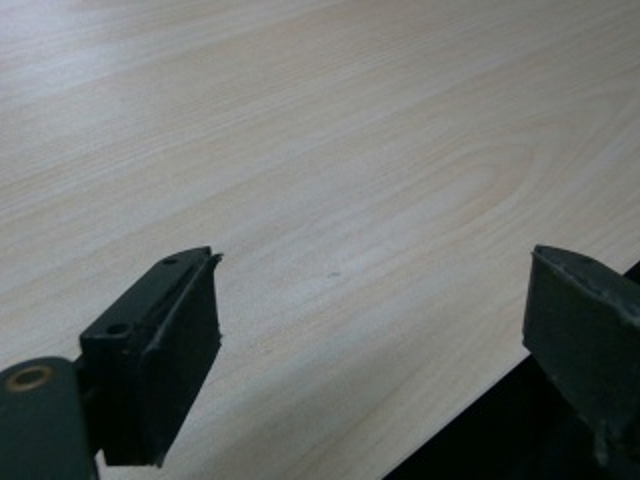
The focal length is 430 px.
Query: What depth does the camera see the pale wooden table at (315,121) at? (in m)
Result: approx. 0.185 m
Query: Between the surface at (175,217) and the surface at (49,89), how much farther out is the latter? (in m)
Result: approx. 0.026 m
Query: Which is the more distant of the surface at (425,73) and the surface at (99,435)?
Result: the surface at (425,73)
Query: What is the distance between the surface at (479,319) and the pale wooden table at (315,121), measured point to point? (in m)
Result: approx. 0.104 m
